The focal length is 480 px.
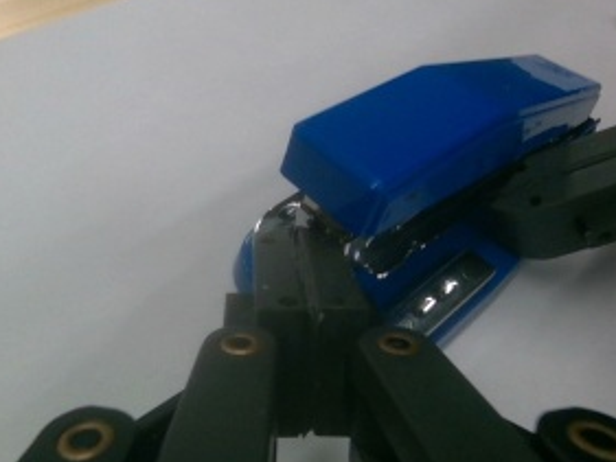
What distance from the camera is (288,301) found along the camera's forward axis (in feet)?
0.26

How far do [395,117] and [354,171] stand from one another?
0.063 ft

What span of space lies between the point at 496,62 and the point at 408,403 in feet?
0.28

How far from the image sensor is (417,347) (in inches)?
2.80

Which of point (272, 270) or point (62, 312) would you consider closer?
point (272, 270)

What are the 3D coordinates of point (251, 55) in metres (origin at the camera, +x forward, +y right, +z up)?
(0.213, -0.026, 0.079)

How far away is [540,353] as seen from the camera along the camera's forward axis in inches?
5.22

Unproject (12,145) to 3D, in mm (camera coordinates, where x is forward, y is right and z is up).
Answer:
(161, -108, 32)

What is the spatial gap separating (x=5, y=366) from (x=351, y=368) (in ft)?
0.30

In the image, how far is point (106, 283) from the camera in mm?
130

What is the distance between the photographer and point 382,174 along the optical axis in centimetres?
8.7

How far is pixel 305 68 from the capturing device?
209 mm

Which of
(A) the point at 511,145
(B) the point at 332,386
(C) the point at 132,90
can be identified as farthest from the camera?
(C) the point at 132,90

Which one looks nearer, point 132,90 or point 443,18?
point 132,90

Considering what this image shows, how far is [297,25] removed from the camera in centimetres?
23.3

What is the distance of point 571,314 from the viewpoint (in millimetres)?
142

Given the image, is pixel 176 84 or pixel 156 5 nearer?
pixel 176 84

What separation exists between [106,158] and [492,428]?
5.85 inches

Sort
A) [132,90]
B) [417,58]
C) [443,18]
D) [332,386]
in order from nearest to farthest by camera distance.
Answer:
[332,386], [132,90], [417,58], [443,18]

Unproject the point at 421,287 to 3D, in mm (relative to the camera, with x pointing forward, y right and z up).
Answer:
(122, 28, -14)

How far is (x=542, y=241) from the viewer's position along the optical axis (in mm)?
128

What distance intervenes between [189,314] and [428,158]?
0.07 meters

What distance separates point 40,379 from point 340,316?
0.08 meters
